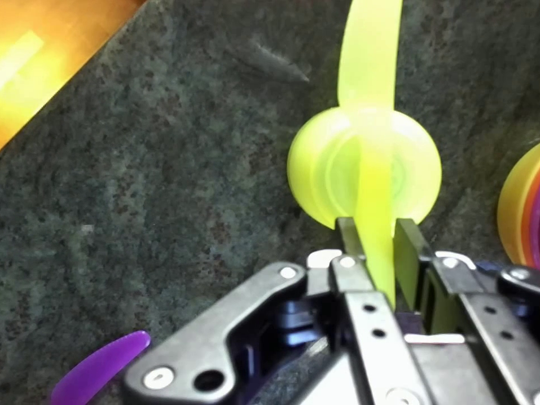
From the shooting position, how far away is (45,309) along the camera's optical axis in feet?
0.891

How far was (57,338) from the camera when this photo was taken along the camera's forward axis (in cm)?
27.4

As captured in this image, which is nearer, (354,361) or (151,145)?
(354,361)

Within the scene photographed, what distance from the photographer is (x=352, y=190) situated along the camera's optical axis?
170 mm

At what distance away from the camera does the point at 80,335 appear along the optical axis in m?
0.273

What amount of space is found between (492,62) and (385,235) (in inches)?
6.13

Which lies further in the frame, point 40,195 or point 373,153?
point 40,195

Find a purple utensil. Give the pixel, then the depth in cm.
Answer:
(100, 366), 27.3 cm

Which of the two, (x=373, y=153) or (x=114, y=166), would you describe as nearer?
(x=373, y=153)

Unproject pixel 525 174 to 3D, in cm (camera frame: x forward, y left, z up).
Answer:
(21.6, -13.8, 1.5)

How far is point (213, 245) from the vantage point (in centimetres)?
26.3

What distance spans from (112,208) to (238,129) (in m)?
0.092

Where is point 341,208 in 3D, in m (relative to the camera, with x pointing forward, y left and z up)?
(0.173, -0.030, -0.003)

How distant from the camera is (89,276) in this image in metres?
0.268

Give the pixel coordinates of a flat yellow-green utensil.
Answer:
(369, 62)

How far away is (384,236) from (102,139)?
0.596 feet

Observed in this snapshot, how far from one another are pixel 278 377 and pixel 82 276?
0.462ft

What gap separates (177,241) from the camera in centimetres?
26.3

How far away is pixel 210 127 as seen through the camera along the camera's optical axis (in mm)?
254
